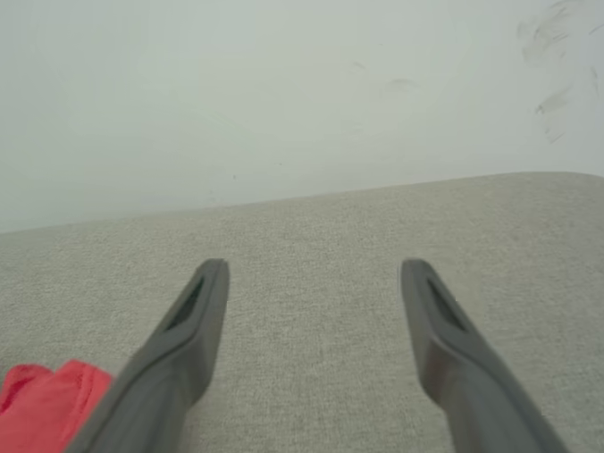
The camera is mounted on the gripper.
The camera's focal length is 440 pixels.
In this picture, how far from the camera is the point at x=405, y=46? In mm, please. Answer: 545
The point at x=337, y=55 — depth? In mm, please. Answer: 549
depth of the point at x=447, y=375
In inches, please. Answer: 3.1
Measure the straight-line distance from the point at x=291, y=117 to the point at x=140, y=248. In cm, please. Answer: 28.5
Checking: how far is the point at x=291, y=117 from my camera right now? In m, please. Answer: 0.584
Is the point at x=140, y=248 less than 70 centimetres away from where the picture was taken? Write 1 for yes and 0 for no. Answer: 1
